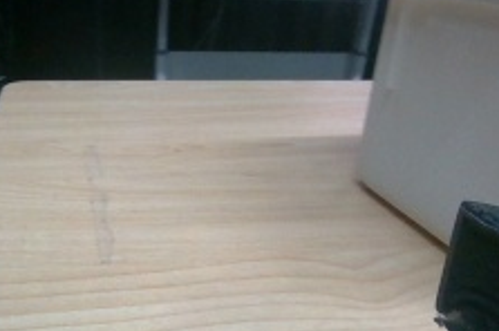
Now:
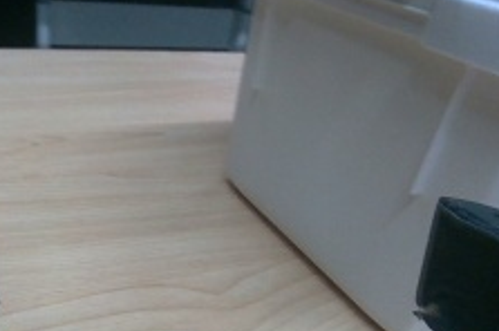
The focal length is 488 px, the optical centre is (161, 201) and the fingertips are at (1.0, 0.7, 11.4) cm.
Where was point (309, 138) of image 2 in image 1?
[445, 126]
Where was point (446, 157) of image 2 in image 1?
out of view
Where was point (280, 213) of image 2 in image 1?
[415, 204]
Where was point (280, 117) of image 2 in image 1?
[414, 111]
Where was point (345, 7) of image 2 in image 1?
out of view
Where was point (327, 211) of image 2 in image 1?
[466, 193]
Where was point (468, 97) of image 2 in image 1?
out of view
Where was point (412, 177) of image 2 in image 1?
out of view
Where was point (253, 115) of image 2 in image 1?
[387, 113]
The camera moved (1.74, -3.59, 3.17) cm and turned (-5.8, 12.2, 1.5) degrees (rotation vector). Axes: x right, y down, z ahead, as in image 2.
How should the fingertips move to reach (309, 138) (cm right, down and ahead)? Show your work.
Same point in image 1: (445, 126)
Lens distortion: small
With the camera's turn undone = (445, 126) rotated by (5.8, -12.2, -1.5) degrees = (321, 78)
Shift in y = 78 - 138 = -60 px
Pixels from centre = 78 - 201 = -123 px
Depth = (focal length × move down - pixels from centre × move ahead) / shift = (488 × (-3.59) - (-123) × 3.17) / (-60) = (-1751.92 - (-389.91)) / (-60) = -1362.01 / (-60) = 22.7 cm
Right of the camera = (x - centre x) × depth / focal length = (309 - 161) × 22.7 / 488 = 6.9 cm
Down from the camera = (y - centre y) × depth / focal length = (138 - 201) × 22.7 / 488 = -2.9 cm
From the fingertips = (right, down, depth) - fingertips = (6.9, -2.9, 22.7) - (1.0, 0.7, 11.4) = (5.9, -3.6, 11.3) cm
Between the fingers? no
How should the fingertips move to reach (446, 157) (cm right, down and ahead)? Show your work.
Same point in image 1: out of view, so can't triangulate
Depth ≈ 16.7 cm
Right of the camera = (x - centre x) × depth / focal length = (446 - 161) × 16.7 / 488 = 9.8 cm
Down from the camera = (y - centre y) × depth / focal length = (157 - 201) × 16.7 / 488 = -1.5 cm
From the fingertips = (right, down, depth) - fingertips = (9.8, -1.5, 16.7) - (1.0, 0.7, 11.4) = (8.8, -2.2, 5.3) cm
Between the fingers? no
